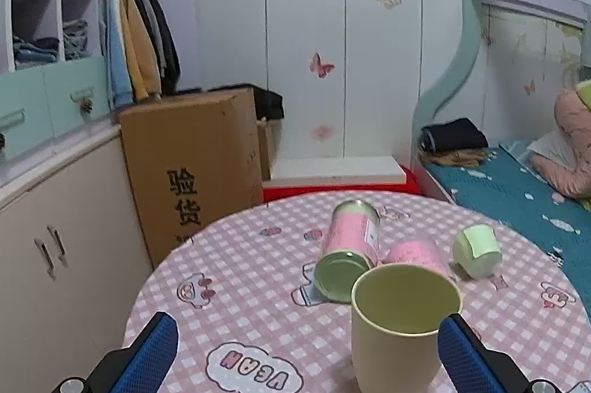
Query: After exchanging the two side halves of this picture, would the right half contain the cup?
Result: no
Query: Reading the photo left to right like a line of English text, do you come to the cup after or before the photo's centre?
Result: after
